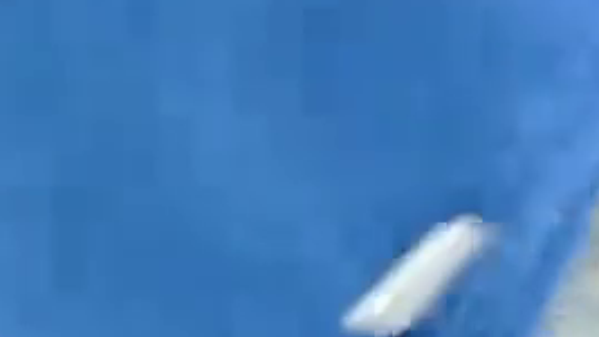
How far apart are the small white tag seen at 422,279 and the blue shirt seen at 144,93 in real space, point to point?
I'd say 43 mm.

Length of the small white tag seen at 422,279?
I'd say 23 mm.

